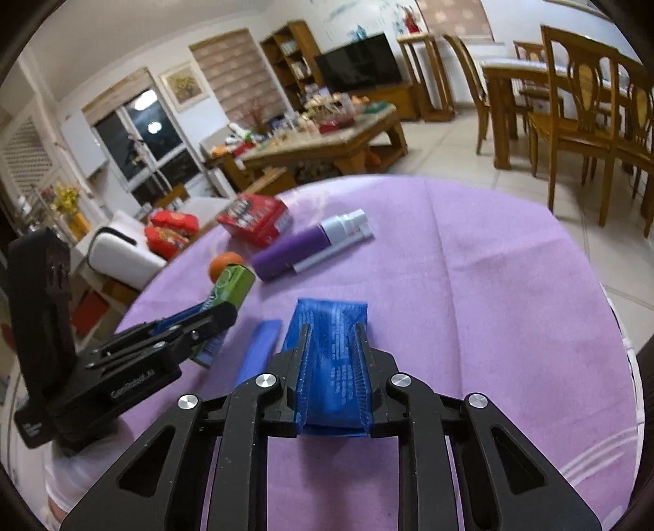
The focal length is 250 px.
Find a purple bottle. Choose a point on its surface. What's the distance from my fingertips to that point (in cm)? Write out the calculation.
Where the fingertips would meet: at (331, 343), depth: about 12.9 cm
Purple bottle: at (337, 233), depth: about 21.8 cm
Forward = object depth - fingertip depth = 21.8 - 12.9 = 8.9 cm
Right of the fingertips: about 0.6 cm
Down from the fingertips: about -7.1 cm
Straight-line distance = sqrt(forward^2 + right^2 + down^2) = sqrt(8.9^2 + 0.6^2 + (-7.1)^2) = 11.4 cm
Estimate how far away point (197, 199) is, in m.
2.199
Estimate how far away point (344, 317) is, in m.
0.138
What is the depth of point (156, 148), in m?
2.601
